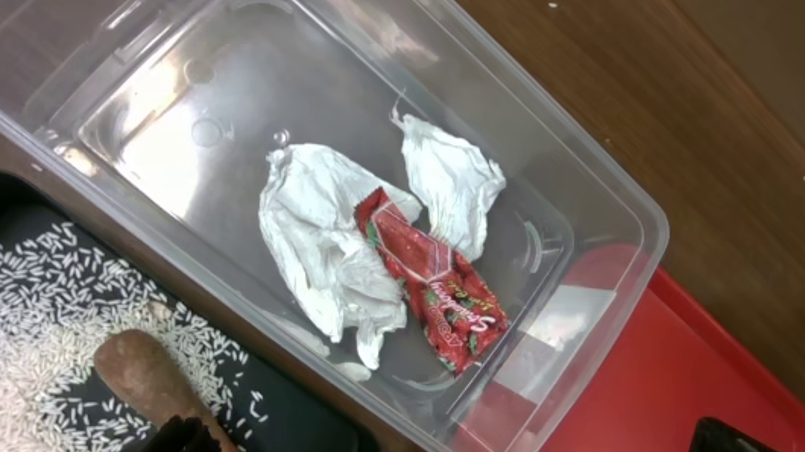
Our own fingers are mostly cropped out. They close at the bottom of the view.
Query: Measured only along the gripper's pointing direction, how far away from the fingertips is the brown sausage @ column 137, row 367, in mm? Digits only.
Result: 144
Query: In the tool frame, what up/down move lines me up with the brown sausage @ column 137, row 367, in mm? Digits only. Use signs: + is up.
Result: -93
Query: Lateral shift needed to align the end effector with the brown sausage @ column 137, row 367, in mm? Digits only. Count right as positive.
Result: -171
